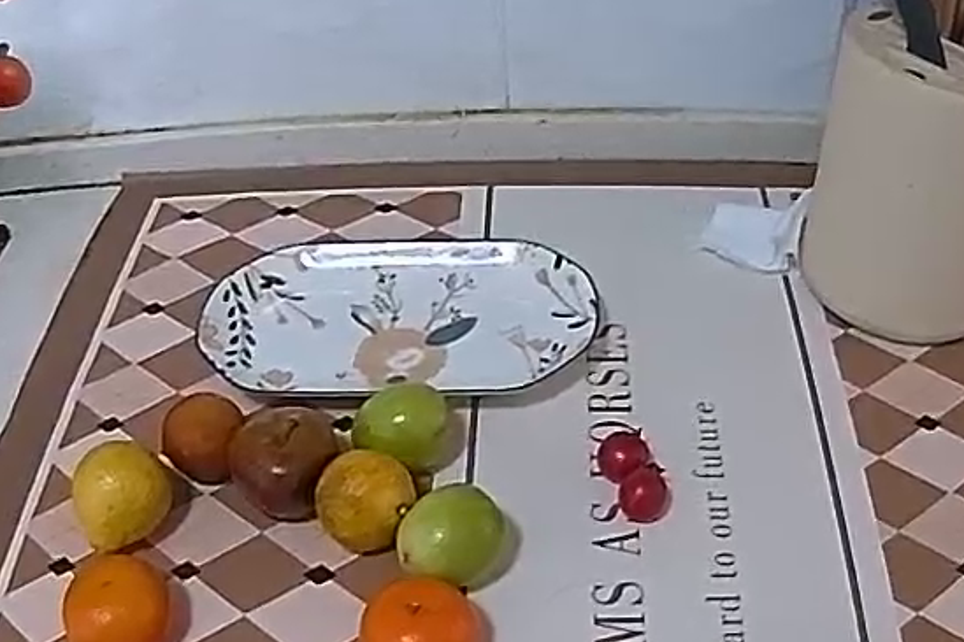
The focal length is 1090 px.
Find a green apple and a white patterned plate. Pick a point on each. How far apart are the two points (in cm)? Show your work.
Green apple: at (450, 535), depth ≈ 57.9 cm
White patterned plate: at (459, 314), depth ≈ 75.9 cm
Gap in the image plane ≈ 13.7 cm
Depth gap = 75.9 - 57.9 = 18.0 cm
Straight-line distance = sqrt(gap in the image plane^2 + depth gap^2) = sqrt(13.7^2 + 18.0^2) = 22.6 cm
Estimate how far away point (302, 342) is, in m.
0.743
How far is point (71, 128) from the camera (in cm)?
88.5
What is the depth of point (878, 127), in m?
0.649
